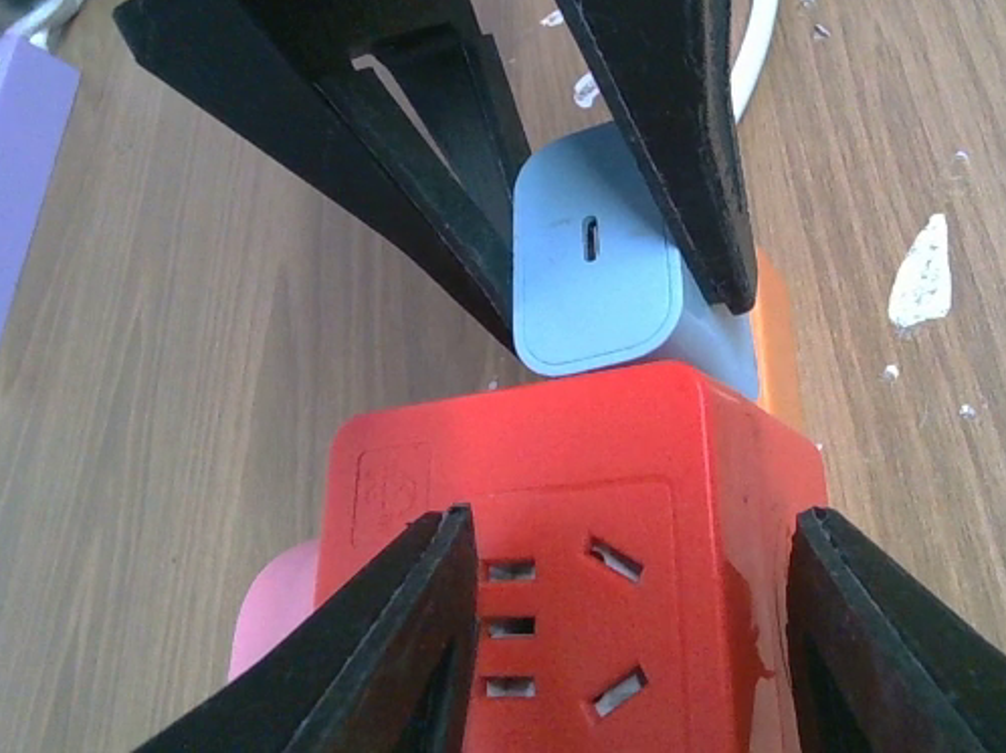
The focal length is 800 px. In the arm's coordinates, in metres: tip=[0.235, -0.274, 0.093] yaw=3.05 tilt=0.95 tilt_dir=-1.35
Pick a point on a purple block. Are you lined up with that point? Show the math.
Purple block: at (29, 85)
Going straight down, the gripper lands at: (631, 560)
Gap right in the picture ~ -0.330 m
Gap up in the picture ~ 0.229 m
Picture right, in the arm's axes = (cos(yaw), sin(yaw)) = (cos(3.05), sin(3.05)) = (-0.996, 0.091)
Picture up, in the arm's axes = (-sin(yaw), cos(yaw)) = (-0.091, -0.996)
Move = gap right * picture right + gap up * picture up = -0.330 * (-0.996, 0.091) + 0.229 * (-0.091, -0.996) = (0.308, -0.258) m
New position = tip + move = (0.235, -0.274) + (0.308, -0.258) = (0.543, -0.532) m
Length of the move = sqrt(0.308**2 + (-0.258)**2) = 0.402 m
Lined up (within 0.02 m)? 0.402 >= 0.02, so no
